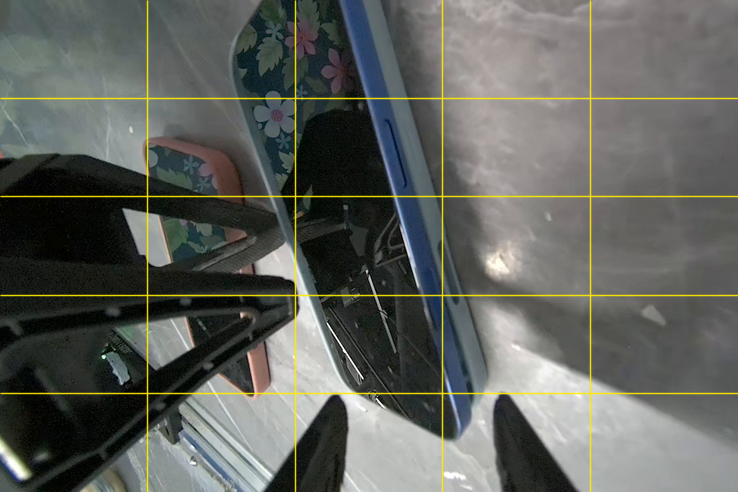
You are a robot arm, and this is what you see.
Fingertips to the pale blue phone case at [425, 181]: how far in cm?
6.5 cm
